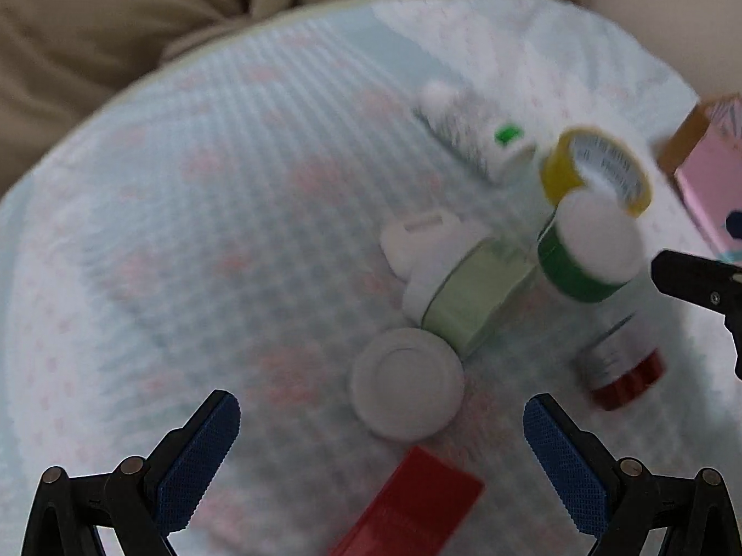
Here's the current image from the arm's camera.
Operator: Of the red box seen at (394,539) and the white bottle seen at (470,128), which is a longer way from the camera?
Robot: The white bottle.
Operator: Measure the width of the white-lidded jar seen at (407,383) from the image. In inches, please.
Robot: 2.3 inches.
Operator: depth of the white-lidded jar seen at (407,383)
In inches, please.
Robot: 6.5 inches.
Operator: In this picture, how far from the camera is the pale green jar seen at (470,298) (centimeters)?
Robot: 15.2 centimeters.
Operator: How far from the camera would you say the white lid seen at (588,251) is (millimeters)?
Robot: 171 millimeters.
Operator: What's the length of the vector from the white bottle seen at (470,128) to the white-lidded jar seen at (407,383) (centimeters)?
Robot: 18.5 centimeters.
